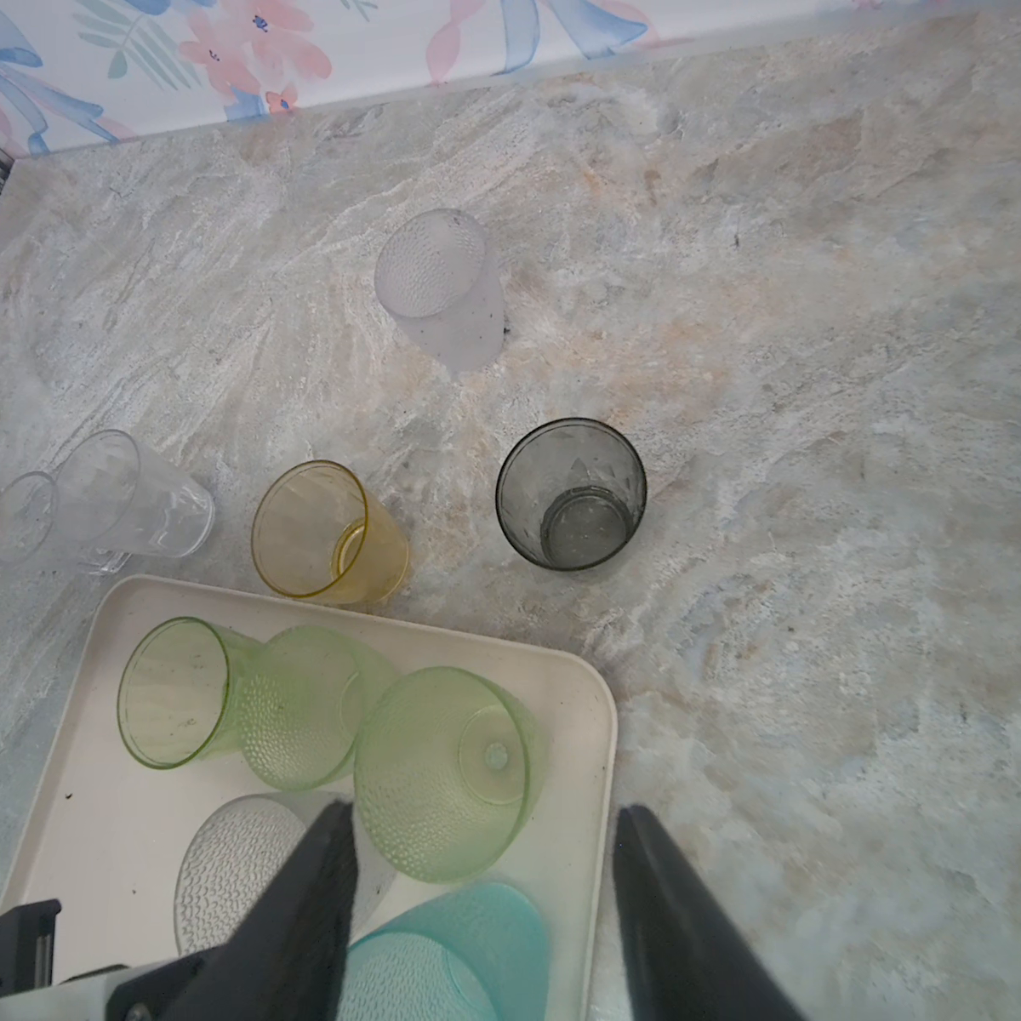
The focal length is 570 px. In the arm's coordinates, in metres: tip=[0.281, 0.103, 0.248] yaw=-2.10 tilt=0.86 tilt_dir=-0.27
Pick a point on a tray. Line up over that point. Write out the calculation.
Tray: pixel (116, 817)
Spot straight below the gripper: (604, 766)
Gap right in the image: about -0.326 m
Gap up in the image: about -0.032 m
Image right, in the arm's axes = (cos(yaw), sin(yaw)) = (cos(-2.10), sin(-2.10)) = (-0.505, -0.863)
Image up, in the arm's axes = (-sin(yaw), cos(yaw)) = (0.863, -0.505)
Move = gap right * image right + gap up * image up = -0.326 * (-0.505, -0.863) + (-0.032) * (0.863, -0.505) = (0.137, 0.297) m
Goal = tip + move = (0.281, 0.103) + (0.137, 0.297) = (0.418, 0.400) m
Length of the move = sqrt(0.137^2 + 0.297^2) = 0.327 m
Lined up before the move (within 0.02 m)? 0.327 >= 0.02, so no
